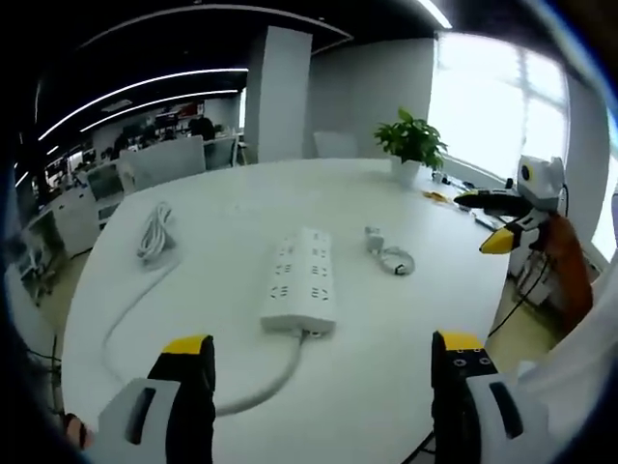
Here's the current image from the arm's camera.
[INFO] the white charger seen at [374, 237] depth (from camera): 0.376 metres
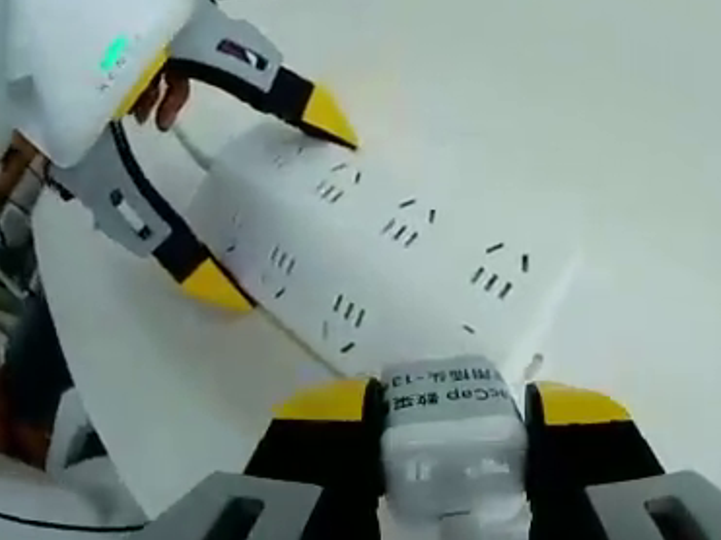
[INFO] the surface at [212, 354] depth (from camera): 0.232 metres
